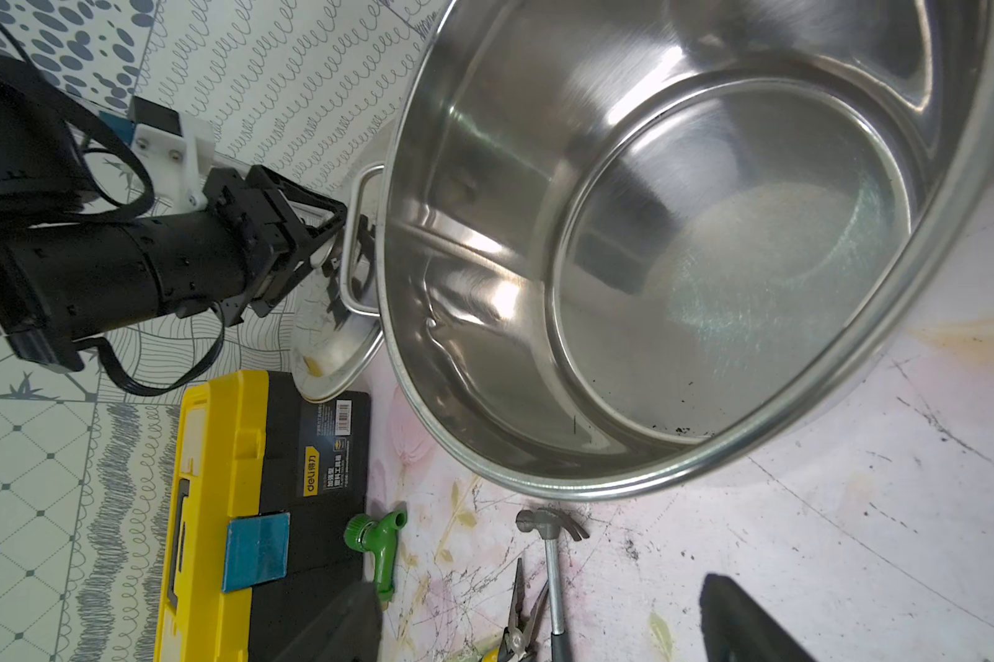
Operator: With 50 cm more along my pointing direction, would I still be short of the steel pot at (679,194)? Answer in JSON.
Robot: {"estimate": false}
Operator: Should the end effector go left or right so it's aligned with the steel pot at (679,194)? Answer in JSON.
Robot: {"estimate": "right"}
